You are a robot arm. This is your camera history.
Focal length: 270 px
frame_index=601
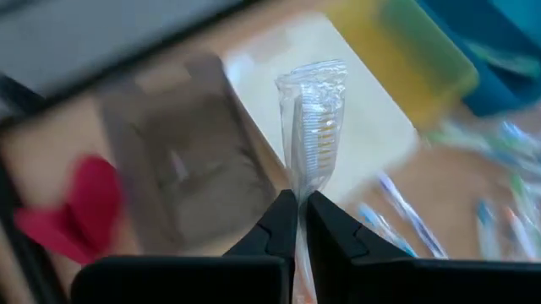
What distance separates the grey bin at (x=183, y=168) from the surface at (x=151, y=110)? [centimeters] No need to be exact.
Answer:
That's roughly 9 cm.
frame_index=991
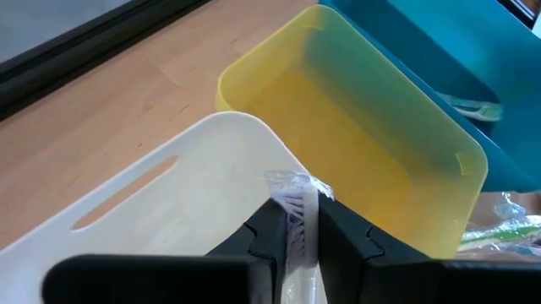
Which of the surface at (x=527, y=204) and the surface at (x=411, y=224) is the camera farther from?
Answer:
It's the surface at (x=527, y=204).
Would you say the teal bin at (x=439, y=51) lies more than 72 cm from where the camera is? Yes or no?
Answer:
no
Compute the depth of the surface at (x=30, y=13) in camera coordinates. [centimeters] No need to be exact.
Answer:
It's roughly 20 cm from the lens.
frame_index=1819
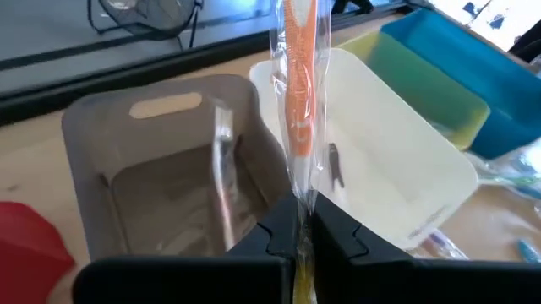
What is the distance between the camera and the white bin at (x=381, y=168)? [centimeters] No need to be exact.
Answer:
Somewhere near 32 cm.
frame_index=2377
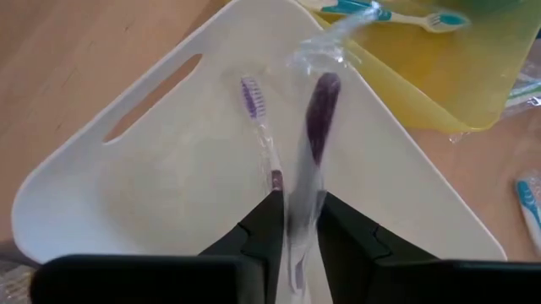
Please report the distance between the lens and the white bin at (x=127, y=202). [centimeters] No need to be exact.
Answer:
I'd say 17 cm.
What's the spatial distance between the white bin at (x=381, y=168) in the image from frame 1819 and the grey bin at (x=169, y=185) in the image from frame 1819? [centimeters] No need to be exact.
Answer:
Somewhere around 23 cm.
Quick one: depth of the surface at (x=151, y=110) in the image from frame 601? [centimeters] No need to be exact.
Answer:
Roughly 37 cm from the viewpoint.
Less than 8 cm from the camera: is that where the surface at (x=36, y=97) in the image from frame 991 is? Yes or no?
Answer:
no
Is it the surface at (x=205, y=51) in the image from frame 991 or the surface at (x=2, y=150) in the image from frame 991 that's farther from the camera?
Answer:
The surface at (x=205, y=51) in the image from frame 991.
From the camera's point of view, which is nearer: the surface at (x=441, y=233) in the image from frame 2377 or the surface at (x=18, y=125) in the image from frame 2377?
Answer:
That's the surface at (x=18, y=125) in the image from frame 2377.
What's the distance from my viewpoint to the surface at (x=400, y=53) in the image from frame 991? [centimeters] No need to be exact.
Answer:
Around 32 cm.
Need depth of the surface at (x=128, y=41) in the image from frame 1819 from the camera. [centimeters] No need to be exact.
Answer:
Approximately 158 cm.
